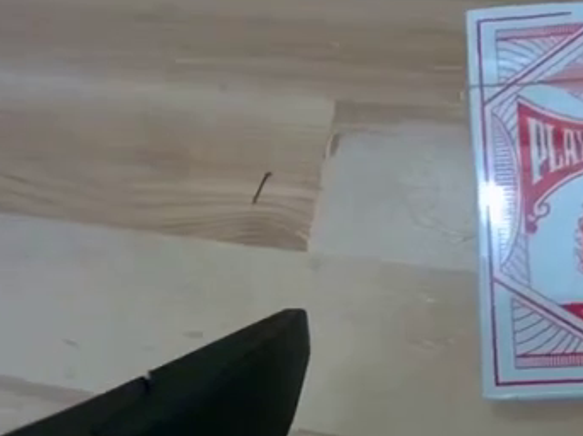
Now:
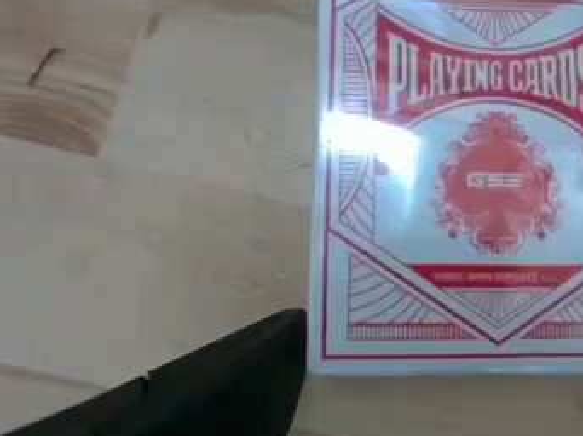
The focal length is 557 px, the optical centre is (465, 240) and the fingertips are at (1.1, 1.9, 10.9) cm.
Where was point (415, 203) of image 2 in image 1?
[562, 253]
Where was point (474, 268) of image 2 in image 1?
out of view
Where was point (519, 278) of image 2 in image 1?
out of view
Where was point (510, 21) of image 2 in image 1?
out of view
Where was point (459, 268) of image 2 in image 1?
out of view
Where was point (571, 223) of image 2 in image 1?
out of view
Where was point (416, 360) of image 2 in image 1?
[574, 384]
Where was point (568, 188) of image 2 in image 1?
out of view
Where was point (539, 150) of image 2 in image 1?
out of view
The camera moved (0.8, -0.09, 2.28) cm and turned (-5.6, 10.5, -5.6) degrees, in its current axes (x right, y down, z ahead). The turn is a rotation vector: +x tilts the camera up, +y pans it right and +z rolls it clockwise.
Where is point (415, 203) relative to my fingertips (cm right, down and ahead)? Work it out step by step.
In image 1: (562, 253)
Lens distortion: small
Corrected for the turn = (562, 253) rotated by (5.6, -10.5, 5.6) degrees = (460, 203)
Disparity in x = 460 - 415 = 45 px
Pixels from centre = 460 - 465 = -5 px
Depth = (focal length × move right - pixels from centre × move ahead) / disparity = (557 × 0.8 - (-5) × 2.28) / 45 = (445.6 - (-11.4)) / 45 = 457 / 45 = 10.2 cm
Right of the camera = (x - centre x) × depth / focal length = (415 - 465) × 10.2 / 557 = -0.9 cm
Down from the camera = (y - centre y) × depth / focal length = (203 - 240) × 10.2 / 557 = -0.7 cm
Offset = (right, down, depth) - fingertips = (-0.9, -0.7, 10.2) - (1.1, 1.9, 10.9) = (-2.0, -2.6, -0.7) cm
Would closing now pinch that exact spot? no
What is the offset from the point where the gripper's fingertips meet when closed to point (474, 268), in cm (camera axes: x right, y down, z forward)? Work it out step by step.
In image 1: out of view, so can't triangulate
Depth ≈ 9.8 cm
Right of the camera = (x - centre x) × depth / focal length = (474 - 465) × 9.8 / 557 = 0.2 cm
Down from the camera = (y - centre y) × depth / focal length = (268 - 240) × 9.8 / 557 = 0.5 cm
Offset = (right, down, depth) - fingertips = (0.2, 0.5, 9.8) - (1.1, 1.9, 10.9) = (-0.9, -1.4, -1.1) cm
Would closing now pinch that exact spot? maybe
